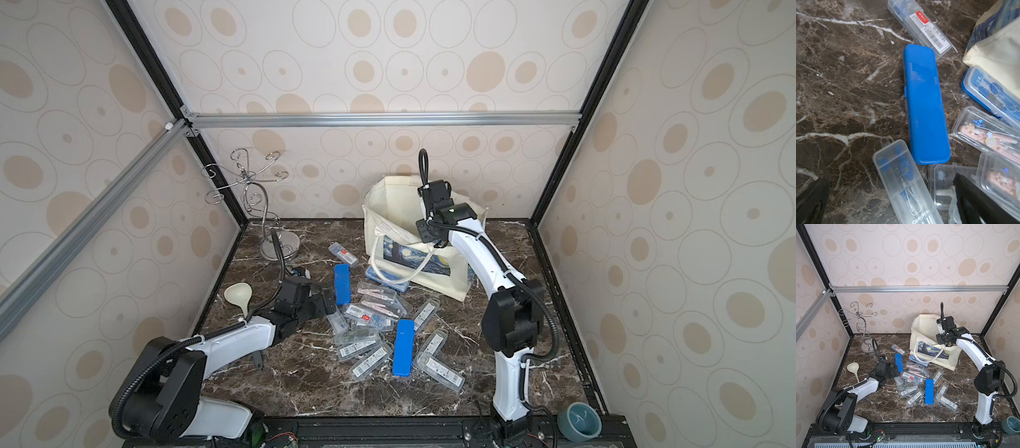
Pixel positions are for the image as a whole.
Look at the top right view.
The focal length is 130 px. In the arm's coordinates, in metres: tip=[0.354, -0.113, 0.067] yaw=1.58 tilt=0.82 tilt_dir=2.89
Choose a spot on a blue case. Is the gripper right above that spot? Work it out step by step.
Blue case: pixel (924, 104)
Where the gripper would land: (881, 175)
Gap right in the picture ≈ 0.056 m
Gap up in the picture ≈ 0.079 m
Picture right, in the arm's axes = (cos(yaw), sin(yaw)) = (cos(1.58), sin(1.58)) = (-0.009, 1.000)
Picture up, in the arm's axes = (-sin(yaw), cos(yaw)) = (-1.000, -0.009)
Move = gap right × picture right + gap up × picture up = 0.056 × (-0.009, 1.000) + 0.079 × (-1.000, -0.009) = (-0.080, 0.055) m
New position = tip + move = (0.354, -0.113) + (-0.080, 0.055) = (0.274, -0.058) m
Distance to move = √((-0.080)² + 0.055²) = 0.097 m
Lined up (within 0.02 m)? 0.097 ≥ 0.02, so no
